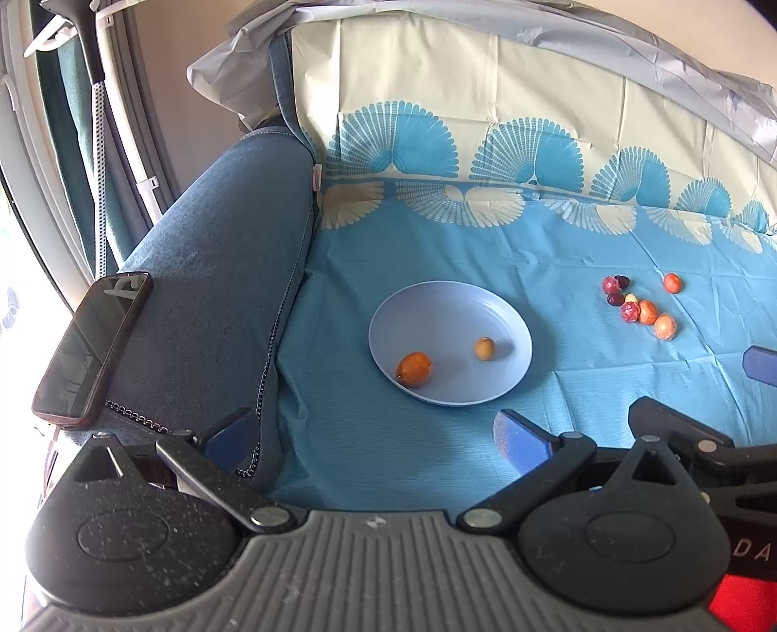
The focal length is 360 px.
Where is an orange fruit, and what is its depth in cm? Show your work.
Pixel: (414, 368)
Opposite edges: (400, 384), (428, 356)
Apparent size = sqrt((428 - 400)^2 + (384 - 356)^2) = 40 px
Actual size ≈ 4.4 cm
Depth = focal length * actual size / apparent size = 360 * 4.4 / 40 = 39.6 cm
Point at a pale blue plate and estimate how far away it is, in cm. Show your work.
Pixel: (505, 331)
Opposite edges: (368, 343), (532, 343)
Apparent size = 532 - 368 = 164 px
Actual size ≈ 20.1 cm
Depth = focal length * actual size / apparent size = 360 * 20.1 / 164 = 44.1 cm
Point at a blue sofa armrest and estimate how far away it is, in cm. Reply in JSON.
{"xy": [209, 272], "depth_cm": 33.2}
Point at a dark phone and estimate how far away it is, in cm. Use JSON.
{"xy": [92, 343], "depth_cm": 23.1}
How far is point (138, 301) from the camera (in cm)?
27.0
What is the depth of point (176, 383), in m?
0.250
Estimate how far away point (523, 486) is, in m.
0.070
